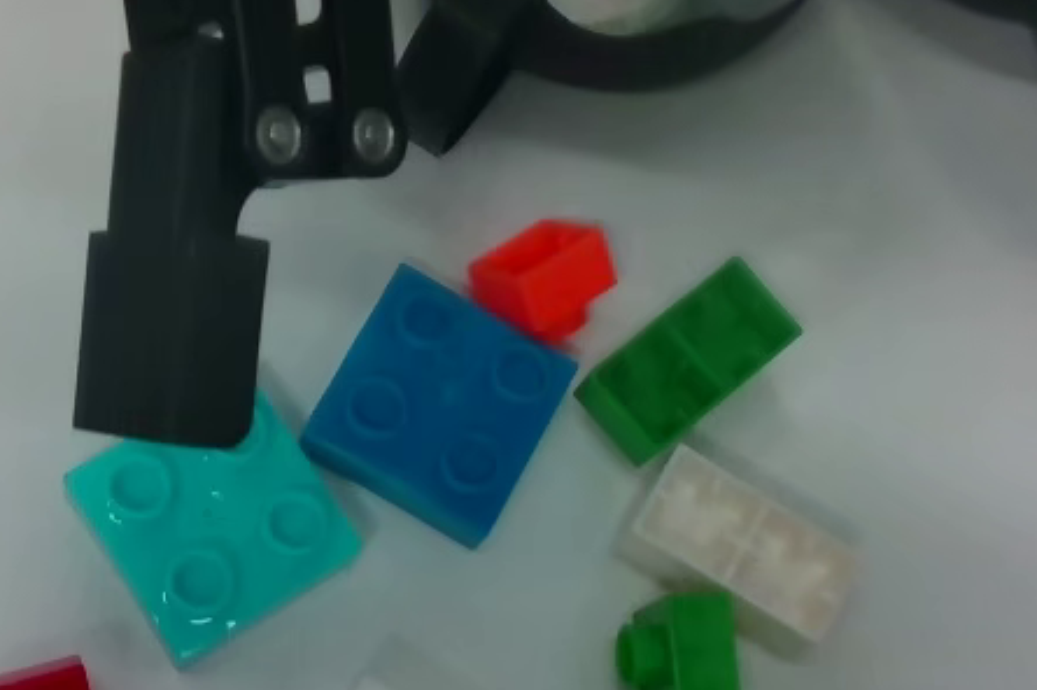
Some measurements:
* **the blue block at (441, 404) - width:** 3.1 centimetres
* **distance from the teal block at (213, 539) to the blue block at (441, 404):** 3.9 centimetres
